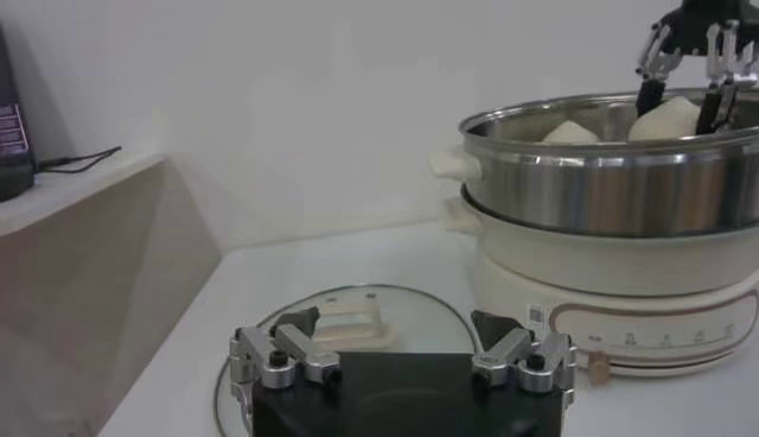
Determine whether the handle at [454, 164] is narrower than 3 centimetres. No
